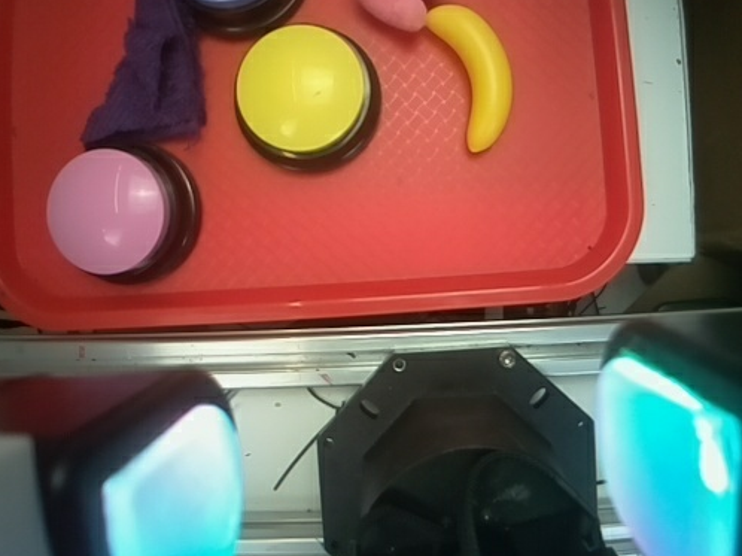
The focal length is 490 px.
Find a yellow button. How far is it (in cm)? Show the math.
Position in the image: (303, 87)
Endpoints: (303, 26), (303, 152)
Apparent span = 152 - 26 = 126 px
True span ≈ 7.4 cm
Depth = focal length × true span / apparent span = 490 × 7.4 / 126 = 28.8 cm
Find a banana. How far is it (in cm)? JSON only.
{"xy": [455, 24], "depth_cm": 30.2}
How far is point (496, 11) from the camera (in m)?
0.320
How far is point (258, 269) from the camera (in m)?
0.311
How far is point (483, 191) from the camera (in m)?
0.315
